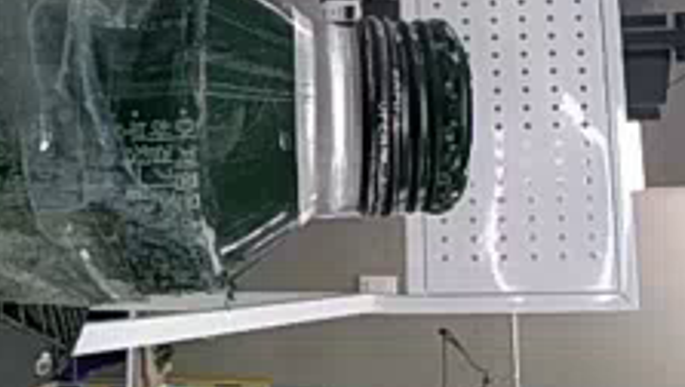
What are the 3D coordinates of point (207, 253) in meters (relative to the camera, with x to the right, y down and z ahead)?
(-0.019, 0.008, 0.095)

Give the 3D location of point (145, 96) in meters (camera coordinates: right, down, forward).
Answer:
(-0.026, -0.013, 0.088)

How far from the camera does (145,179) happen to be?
3.53 inches

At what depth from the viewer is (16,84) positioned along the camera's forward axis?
8.9cm

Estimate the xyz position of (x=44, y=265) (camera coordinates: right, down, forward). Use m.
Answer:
(-0.043, 0.010, 0.096)

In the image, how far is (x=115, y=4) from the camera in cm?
9.2

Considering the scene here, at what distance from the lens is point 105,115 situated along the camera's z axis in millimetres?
89

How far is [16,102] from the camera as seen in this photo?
3.50 inches

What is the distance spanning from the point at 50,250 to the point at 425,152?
5.9 centimetres

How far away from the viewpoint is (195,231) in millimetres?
93

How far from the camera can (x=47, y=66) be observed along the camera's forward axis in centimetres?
8.9

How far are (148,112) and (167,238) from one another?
0.018m

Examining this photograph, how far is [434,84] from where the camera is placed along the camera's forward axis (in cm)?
10.9

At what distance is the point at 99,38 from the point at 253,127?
0.080ft

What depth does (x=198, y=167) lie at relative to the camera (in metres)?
0.090
